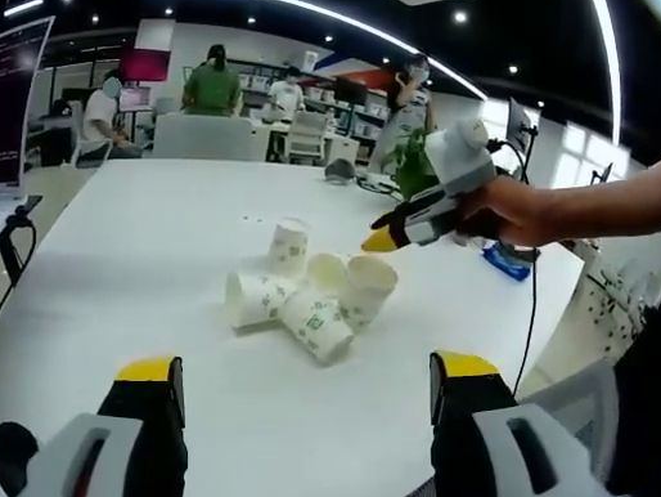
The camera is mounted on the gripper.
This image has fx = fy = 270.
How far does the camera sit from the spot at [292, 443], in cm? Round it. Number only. 22
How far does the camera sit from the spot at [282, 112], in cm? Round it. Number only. 327
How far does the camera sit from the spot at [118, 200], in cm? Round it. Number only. 55
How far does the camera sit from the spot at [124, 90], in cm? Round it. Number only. 170
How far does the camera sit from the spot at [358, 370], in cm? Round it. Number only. 33
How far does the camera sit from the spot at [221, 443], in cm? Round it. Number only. 20
